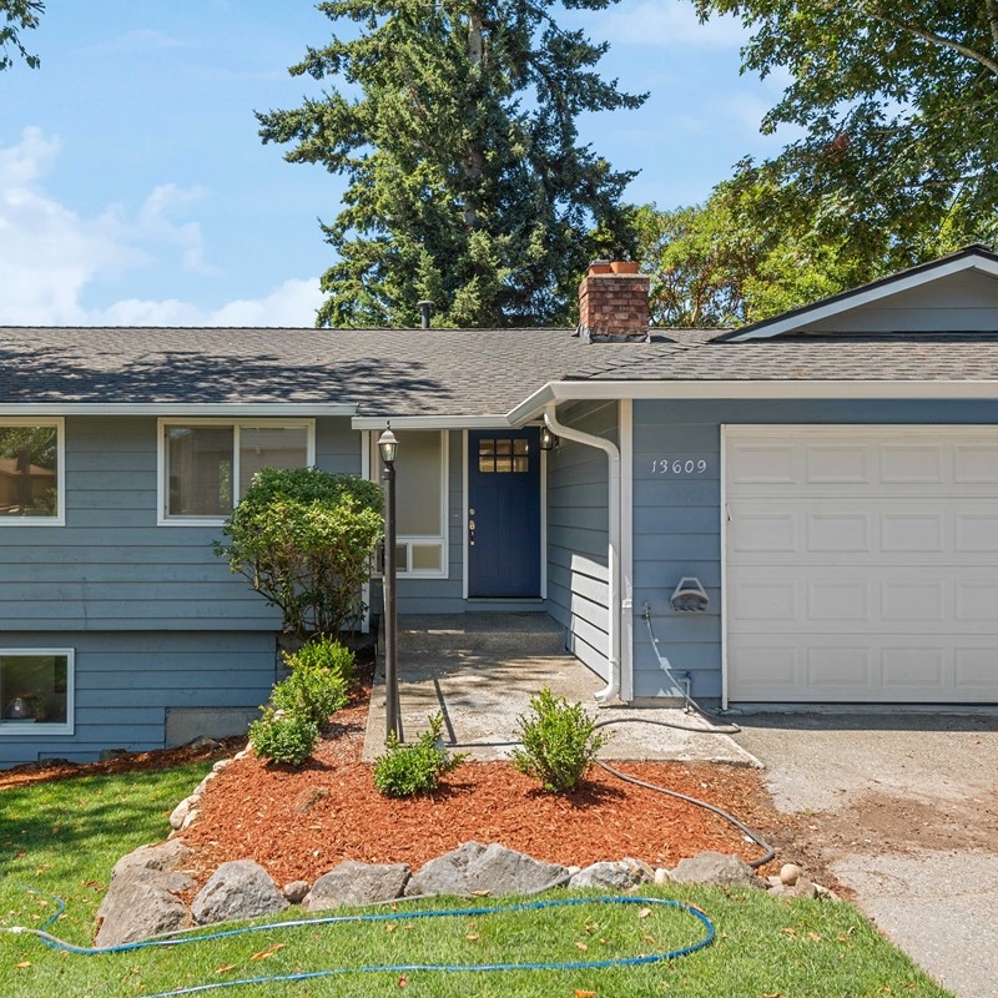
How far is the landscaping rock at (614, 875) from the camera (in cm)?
457.0
